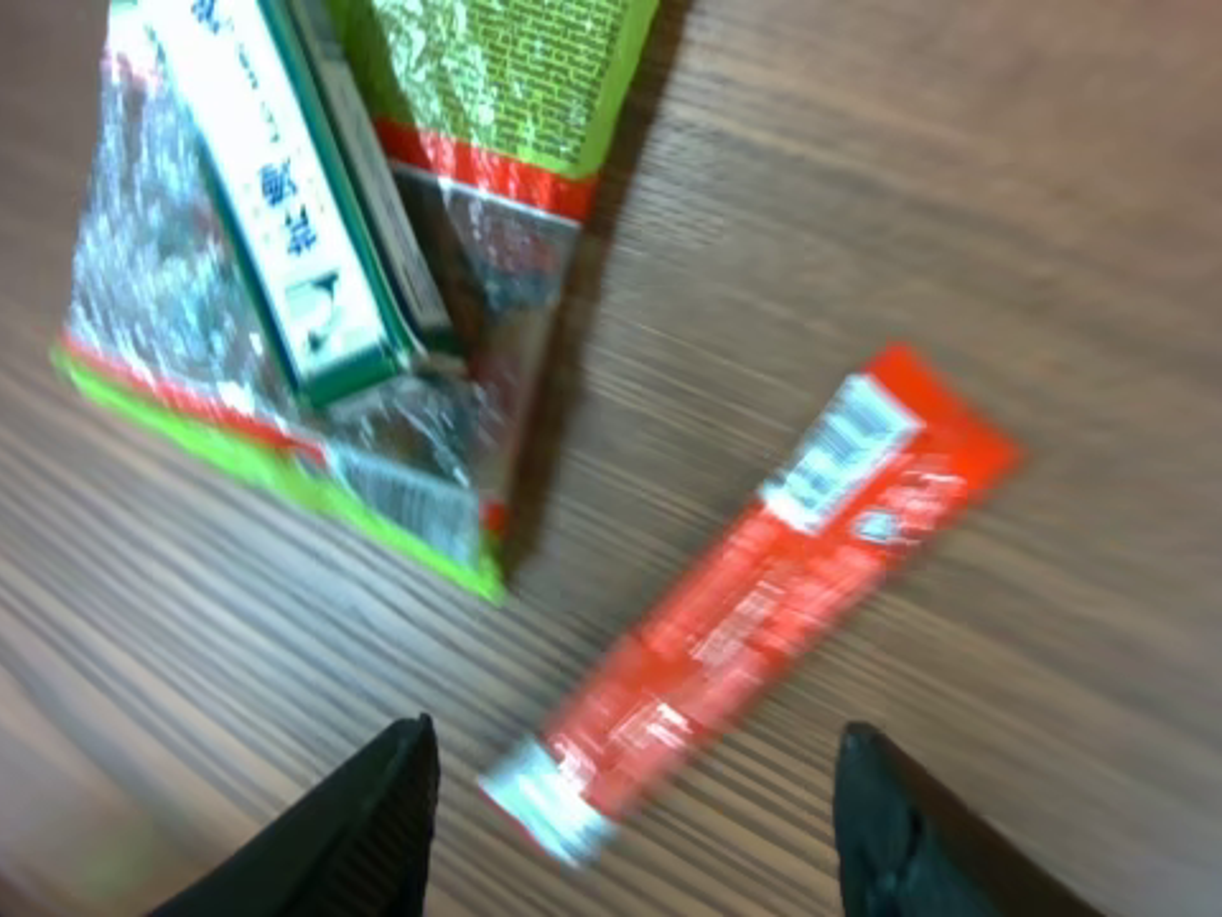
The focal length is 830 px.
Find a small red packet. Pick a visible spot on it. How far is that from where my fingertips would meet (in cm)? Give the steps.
Where the fingertips would meet: pixel (632, 759), depth ≈ 9.5 cm
Small red packet: pixel (899, 457), depth ≈ 17.2 cm
Forward = object depth - fingertip depth = 17.2 - 9.5 = 7.7 cm
Right of the fingertips ≈ 5.5 cm
Down from the fingertips ≈ -3.5 cm
Total distance = √(forward² + right² + down²) = √(7.7² + 5.5² + (-3.5)²) = 10.1 cm
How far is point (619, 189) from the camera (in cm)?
18.8
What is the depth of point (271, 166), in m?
0.162
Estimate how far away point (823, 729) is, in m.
0.190
